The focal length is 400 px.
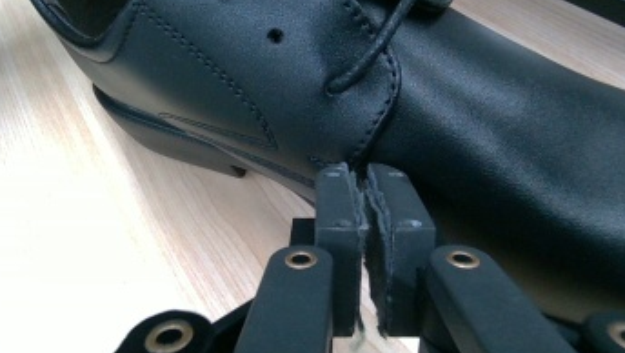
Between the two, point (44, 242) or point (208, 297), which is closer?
point (208, 297)

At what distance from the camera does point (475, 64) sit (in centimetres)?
11.1

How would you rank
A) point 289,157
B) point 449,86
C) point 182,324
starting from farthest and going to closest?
point 289,157 > point 449,86 > point 182,324

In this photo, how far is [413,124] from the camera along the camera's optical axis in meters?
0.115

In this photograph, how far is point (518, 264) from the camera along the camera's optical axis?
0.093 m

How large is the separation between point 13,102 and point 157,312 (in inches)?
7.25

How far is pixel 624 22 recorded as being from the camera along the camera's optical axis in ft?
0.592

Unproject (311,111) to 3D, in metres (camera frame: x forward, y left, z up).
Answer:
(0.122, 0.000, 0.020)

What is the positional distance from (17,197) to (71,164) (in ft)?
0.107

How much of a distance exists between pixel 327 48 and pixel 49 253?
17.0 cm

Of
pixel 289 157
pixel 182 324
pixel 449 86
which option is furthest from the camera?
pixel 289 157

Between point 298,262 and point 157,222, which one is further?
point 157,222

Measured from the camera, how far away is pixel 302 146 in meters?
0.129

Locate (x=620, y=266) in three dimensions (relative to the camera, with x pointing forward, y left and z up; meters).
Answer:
(0.082, -0.066, -0.019)

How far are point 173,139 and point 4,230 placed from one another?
10.8cm

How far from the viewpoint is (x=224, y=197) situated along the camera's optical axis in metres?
0.186

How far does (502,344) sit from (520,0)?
0.209m

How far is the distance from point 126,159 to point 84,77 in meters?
0.080

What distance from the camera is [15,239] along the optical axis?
202 mm

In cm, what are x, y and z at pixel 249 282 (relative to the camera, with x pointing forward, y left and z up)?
(16.3, 2.6, -4.4)

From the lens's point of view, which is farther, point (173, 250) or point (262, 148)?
point (173, 250)

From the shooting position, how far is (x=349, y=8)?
0.369ft

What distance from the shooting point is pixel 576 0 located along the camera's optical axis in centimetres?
19.2
